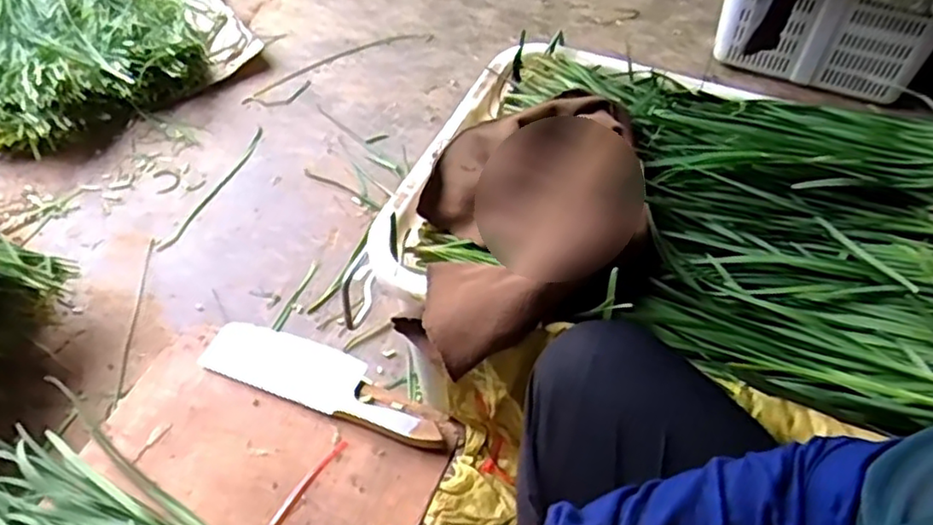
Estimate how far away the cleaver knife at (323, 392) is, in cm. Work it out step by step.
Opposite edges: (202, 353), (446, 446)
Real size across the line of sight ≈ 27.7 cm
Apparent size = √((446 − 202)² + (446 − 353)²) = 261 px
Focal length ≈ 670 px
Distance from the camera = focal length × real size / apparent size = 670 × 27.7 / 261 = 71.1 cm
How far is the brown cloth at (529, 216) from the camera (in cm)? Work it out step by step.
Opposite edges: (395, 321), (643, 178)
Real size across the line of sight ≈ 31.5 cm
Apparent size = √((643 − 395)² + (321 − 178)²) = 286 px
Distance from the camera = focal length × real size / apparent size = 670 × 31.5 / 286 = 73.8 cm
